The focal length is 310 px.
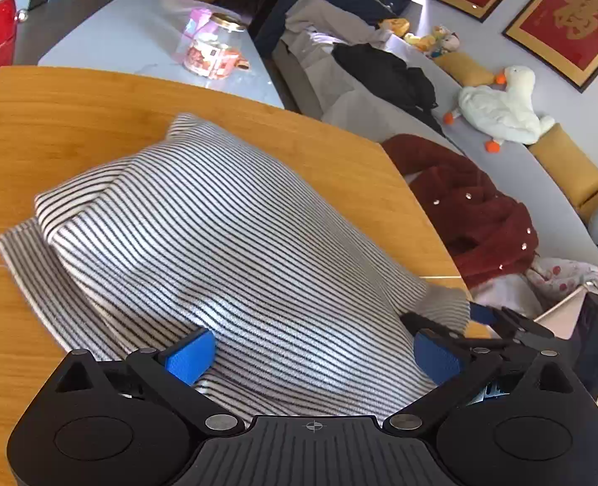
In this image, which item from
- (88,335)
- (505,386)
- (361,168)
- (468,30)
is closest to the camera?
(505,386)

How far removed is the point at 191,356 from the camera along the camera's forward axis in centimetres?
11.2

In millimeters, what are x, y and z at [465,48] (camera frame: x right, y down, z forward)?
(1104, -1336, 1600)

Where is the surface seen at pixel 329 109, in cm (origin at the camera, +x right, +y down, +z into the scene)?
(12.9, -59.5, 130.0)

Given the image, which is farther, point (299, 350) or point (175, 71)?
point (175, 71)

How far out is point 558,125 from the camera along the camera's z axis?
3.600 ft

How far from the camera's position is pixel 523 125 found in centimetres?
117.3

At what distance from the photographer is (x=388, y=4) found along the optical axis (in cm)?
203.5

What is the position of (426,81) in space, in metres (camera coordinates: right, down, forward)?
(0.565, -0.737, 1.200)

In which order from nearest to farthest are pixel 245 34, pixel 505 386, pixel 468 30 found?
pixel 505 386, pixel 245 34, pixel 468 30

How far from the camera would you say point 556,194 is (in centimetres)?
101.1

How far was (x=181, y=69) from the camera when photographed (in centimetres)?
60.1

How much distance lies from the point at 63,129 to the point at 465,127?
164.4 cm

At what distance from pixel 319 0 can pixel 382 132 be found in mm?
1530

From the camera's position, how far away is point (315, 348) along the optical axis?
15.7 cm

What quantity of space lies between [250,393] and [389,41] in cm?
247.1

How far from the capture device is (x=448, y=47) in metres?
1.632

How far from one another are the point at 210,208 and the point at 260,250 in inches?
1.58

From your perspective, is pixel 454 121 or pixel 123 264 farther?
pixel 454 121

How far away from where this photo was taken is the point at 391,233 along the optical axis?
0.343 meters

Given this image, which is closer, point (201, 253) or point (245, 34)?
point (201, 253)

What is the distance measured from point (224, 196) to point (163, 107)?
169 mm

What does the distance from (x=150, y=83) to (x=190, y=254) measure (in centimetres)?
25.9
